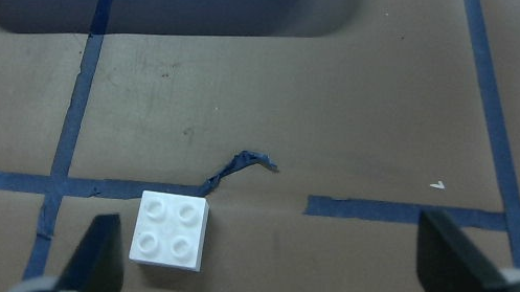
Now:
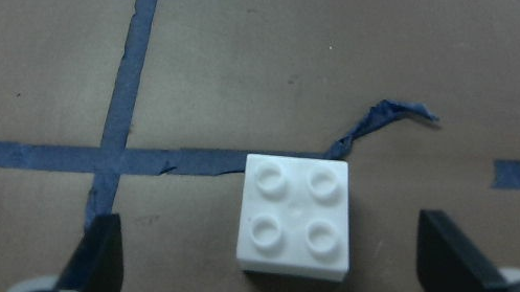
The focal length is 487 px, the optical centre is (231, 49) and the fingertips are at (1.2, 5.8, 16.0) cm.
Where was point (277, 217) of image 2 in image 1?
[156, 233]
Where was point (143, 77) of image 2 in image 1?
[83, 125]
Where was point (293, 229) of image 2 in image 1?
[165, 241]
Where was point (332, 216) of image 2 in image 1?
[190, 233]
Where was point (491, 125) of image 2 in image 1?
[311, 170]
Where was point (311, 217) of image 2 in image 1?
[177, 234]
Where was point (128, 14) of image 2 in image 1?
[75, 72]
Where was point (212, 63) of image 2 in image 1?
[133, 116]
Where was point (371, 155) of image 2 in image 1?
[231, 189]
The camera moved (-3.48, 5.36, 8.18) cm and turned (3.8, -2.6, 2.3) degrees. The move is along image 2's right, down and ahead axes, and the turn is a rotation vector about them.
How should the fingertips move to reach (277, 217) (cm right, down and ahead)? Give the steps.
Same point in image 1: (156, 233)
Lens distortion: small
Corrected for the turn = (156, 233) rotated by (-3.8, 2.6, -2.3) degrees = (185, 272)
Disparity in x = 185 − 277 = -92 px
Pixels from centre = 185 − 231 = -46 px
Depth = (focal length × move right − pixels from centre × move ahead) ÷ disparity = (487 × (-3.48) − (-46) × 8.18) ÷ (-92) = (-1694.76 − (-376.28)) ÷ (-92) = -1318.48 ÷ (-92) = 14.3 cm
Right of the camera = (x − centre x) × depth ÷ focal length = (277 − 231) × 14.3 ÷ 487 = 1.4 cm
Down from the camera = (y − centre y) × depth ÷ focal length = (217 − 49) × 14.3 ÷ 487 = 4.9 cm
From the fingertips = (right, down, depth) − fingertips = (1.4, 4.9, 14.3) − (1.2, 5.8, 16.0) = (0.2, -0.9, -1.7) cm
Between the fingers? maybe
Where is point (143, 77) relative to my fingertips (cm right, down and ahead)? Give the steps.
Same point in image 1: (83, 125)
Lens distortion: small
Corrected for the turn = (83, 125) rotated by (-3.8, 2.6, -2.3) degrees = (109, 163)
Disparity in y = 163 − 77 = 86 px
Pixels from centre = 163 − 49 = 114 px
Depth = (focal length × move down − pixels from centre × move ahead) ÷ disparity = (487 × 5.36 − 114 × 8.18) ÷ 86 = (2610.32 − 932.52) ÷ 86 = 1677.8 ÷ 86 = 19.5 cm
Right of the camera = (x − centre x) × depth ÷ focal length = (143 − 231) × 19.5 ÷ 487 = -3.5 cm
Down from the camera = (y − centre y) × depth ÷ focal length = (77 − 49) × 19.5 ÷ 487 = 1.1 cm
From the fingertips = (right, down, depth) − fingertips = (-3.5, 1.1, 19.5) − (1.2, 5.8, 16.0) = (-4.7, -4.7, 3.5) cm
Between the fingers? no
